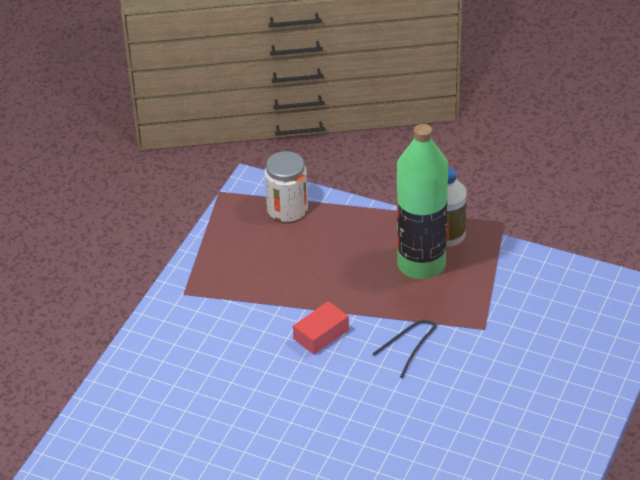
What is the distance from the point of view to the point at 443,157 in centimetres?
326.3

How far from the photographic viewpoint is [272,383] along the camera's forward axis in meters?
3.23

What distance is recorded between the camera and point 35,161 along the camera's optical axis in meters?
4.96

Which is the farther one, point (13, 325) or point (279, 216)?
point (13, 325)

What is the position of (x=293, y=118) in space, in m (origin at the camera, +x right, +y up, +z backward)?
(-0.069, 0.318, -4.955)

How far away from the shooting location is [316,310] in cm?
330.1

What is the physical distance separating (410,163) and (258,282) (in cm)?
37.5

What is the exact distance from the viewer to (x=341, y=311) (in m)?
3.30

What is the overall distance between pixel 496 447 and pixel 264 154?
198.2 centimetres

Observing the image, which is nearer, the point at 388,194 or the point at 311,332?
the point at 311,332

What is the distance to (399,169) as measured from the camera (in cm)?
326.3

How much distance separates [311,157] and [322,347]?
171.1 cm

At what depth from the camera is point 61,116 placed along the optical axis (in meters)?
5.10

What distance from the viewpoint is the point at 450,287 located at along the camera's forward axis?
338.2cm

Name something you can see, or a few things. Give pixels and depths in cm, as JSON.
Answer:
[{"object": "block", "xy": [321, 327], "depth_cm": 327.0}]

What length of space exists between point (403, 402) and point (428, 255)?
307 millimetres

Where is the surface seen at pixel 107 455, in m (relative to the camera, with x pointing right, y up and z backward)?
(-0.350, -0.355, -3.118)

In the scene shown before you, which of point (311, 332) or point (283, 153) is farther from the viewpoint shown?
point (283, 153)
